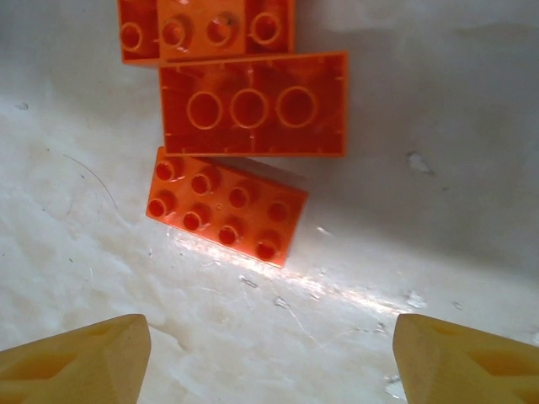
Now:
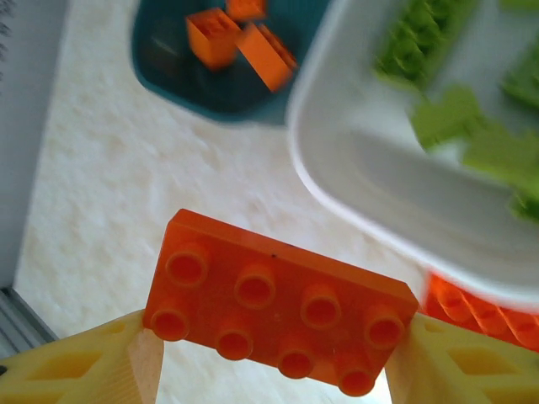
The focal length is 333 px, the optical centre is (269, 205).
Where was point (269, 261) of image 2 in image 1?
moved
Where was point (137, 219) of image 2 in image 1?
out of view
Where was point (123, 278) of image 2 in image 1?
out of view
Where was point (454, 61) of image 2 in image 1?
out of view
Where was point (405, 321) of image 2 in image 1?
on the gripper
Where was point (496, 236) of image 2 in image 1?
out of view
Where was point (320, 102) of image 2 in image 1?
out of view
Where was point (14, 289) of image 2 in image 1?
out of view
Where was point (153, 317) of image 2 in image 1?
on the gripper
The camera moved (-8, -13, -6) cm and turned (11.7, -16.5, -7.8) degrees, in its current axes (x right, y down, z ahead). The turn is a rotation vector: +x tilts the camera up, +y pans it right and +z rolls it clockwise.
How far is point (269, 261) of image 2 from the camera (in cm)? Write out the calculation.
Same point in image 1: it moved, so can't triangulate
Depth by eye ≈ 7.8 cm
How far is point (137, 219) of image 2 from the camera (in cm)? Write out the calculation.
Same point in image 1: out of view, so can't triangulate
Depth by eye ≈ 34.8 cm
